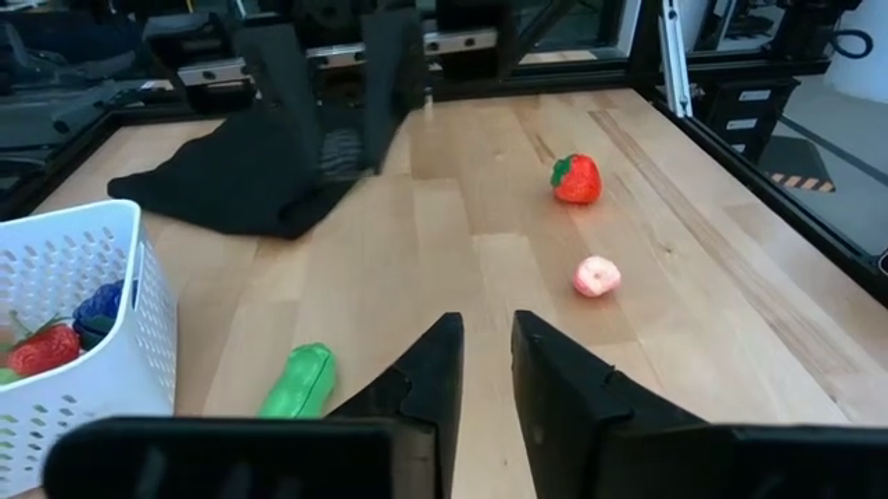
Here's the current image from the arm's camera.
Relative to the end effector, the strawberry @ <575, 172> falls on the right.
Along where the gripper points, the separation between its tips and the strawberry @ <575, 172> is 30.8 centimetres.
